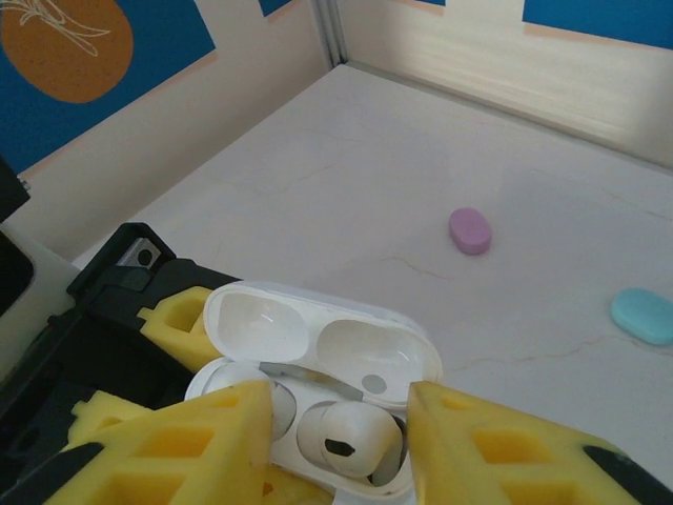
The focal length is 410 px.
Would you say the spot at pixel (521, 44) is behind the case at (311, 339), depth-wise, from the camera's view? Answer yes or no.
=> yes
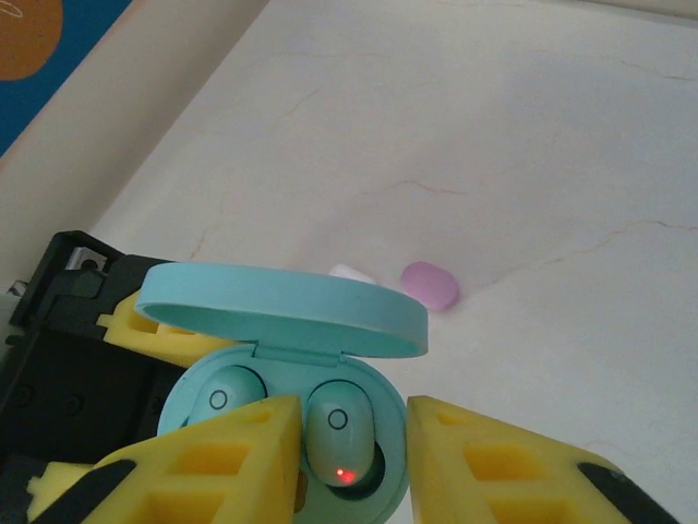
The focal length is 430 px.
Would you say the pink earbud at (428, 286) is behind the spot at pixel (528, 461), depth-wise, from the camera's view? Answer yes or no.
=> yes
